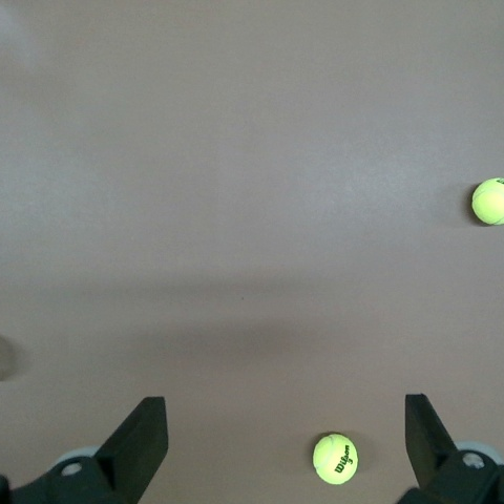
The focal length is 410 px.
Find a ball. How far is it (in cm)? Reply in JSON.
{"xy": [335, 454], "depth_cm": 59.8}
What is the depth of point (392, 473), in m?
0.658
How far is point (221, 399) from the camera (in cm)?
64.6
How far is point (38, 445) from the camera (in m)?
0.653
